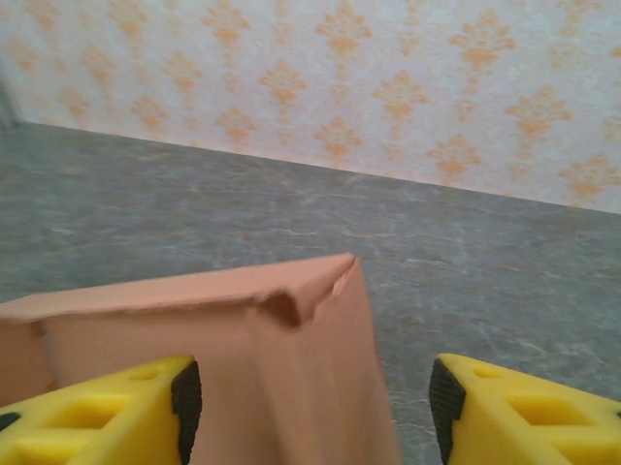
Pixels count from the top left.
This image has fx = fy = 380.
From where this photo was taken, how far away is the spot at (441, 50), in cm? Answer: approx. 38.8 centimetres
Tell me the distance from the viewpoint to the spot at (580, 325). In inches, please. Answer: approx. 11.5 inches
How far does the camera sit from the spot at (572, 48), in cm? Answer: approx. 35.3 centimetres
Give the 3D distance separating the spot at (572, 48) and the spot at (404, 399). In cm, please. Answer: approx. 35.3 centimetres
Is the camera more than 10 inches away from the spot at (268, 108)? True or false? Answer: true
